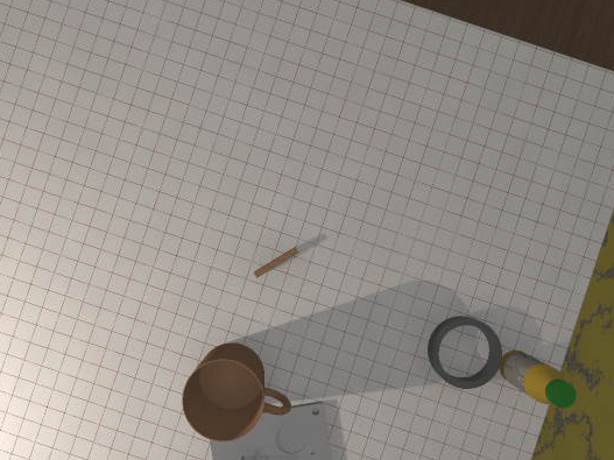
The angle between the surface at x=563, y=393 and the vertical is 90°.
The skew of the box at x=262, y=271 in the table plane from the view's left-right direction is 31°.
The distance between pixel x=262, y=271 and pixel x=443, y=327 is 25.4 cm.
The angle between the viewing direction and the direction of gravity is 2°.
